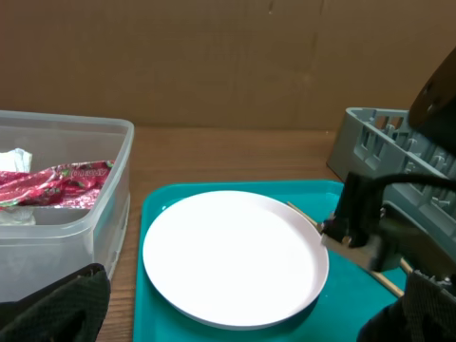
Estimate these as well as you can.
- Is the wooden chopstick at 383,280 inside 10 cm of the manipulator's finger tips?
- Nope.
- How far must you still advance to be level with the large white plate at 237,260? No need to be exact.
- 18 cm.
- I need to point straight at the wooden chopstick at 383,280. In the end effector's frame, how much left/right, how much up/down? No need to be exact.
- Right 13 cm, down 17 cm.
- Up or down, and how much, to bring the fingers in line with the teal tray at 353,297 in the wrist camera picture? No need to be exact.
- Down 17 cm.
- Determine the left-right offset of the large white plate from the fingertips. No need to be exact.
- Left 2 cm.
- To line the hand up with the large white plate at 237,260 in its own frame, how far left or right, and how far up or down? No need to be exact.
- Left 2 cm, down 15 cm.
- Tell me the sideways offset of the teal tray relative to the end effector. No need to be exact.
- Right 10 cm.
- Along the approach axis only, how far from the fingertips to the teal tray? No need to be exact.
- 15 cm.
